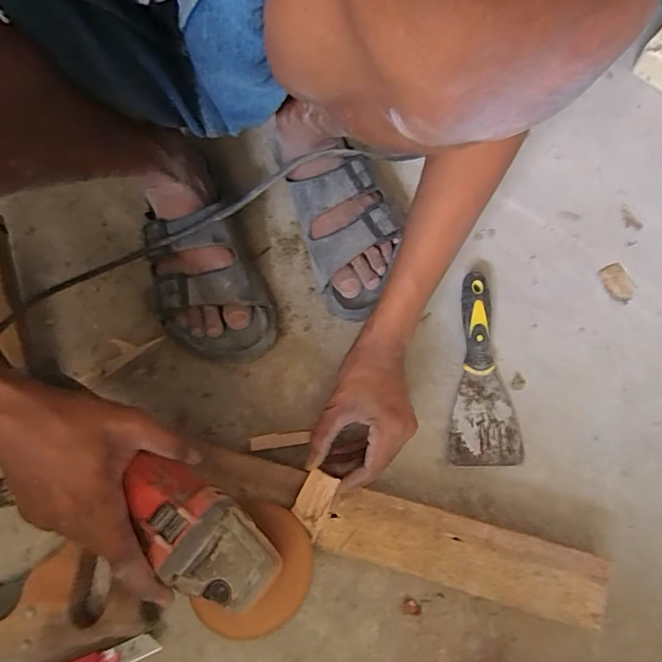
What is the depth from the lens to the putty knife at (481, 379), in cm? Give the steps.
Opposite edges: (483, 272), (482, 467)
Physical size across the view ≈ 19.9 cm
Size in pixels = sqrt((483 - 482)^2 + (467 - 272)^2) = 195 px
Focal length ≈ 450 px
Distance from the camera = focal length * physical size / size in pixels = 450 * 19.9 / 195 = 45.9 cm
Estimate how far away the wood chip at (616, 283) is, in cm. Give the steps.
Opposite edges: (606, 265), (628, 302)
Physical size across the view ≈ 4.7 cm
Size in pixels = sqrt((628 - 606)^2 + (302 - 265)^2) = 43 px
Distance from the camera = focal length * physical size / size in pixels = 450 * 4.7 / 43 = 49.2 cm
